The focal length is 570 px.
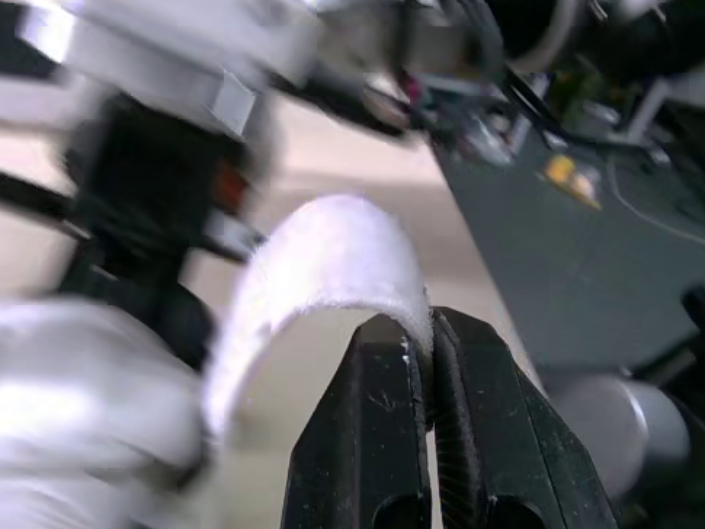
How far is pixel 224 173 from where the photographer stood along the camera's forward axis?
15.4cm

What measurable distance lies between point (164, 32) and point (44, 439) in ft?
0.264

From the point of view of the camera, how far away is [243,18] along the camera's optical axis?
11.5 cm

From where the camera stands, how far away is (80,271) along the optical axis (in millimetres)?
152

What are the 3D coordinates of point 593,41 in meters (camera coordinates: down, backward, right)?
(-0.096, -0.246, 0.104)

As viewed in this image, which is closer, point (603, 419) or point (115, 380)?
point (115, 380)

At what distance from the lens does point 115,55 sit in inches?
4.67

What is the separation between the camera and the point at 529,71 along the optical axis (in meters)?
0.267

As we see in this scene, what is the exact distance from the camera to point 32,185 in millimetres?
165

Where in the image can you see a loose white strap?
(320, 260)

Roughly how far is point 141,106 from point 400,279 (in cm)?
9.5

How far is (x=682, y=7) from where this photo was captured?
23.0 cm

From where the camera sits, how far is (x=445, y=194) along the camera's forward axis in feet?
1.081

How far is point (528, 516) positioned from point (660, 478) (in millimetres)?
360

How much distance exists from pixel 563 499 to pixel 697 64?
0.258 m

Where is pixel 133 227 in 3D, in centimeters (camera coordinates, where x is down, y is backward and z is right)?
(-0.9, -14.7, -5.6)

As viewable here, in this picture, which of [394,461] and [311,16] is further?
[311,16]

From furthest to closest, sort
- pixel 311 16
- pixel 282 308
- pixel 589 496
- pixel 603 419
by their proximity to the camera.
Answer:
pixel 603 419 > pixel 311 16 > pixel 282 308 > pixel 589 496
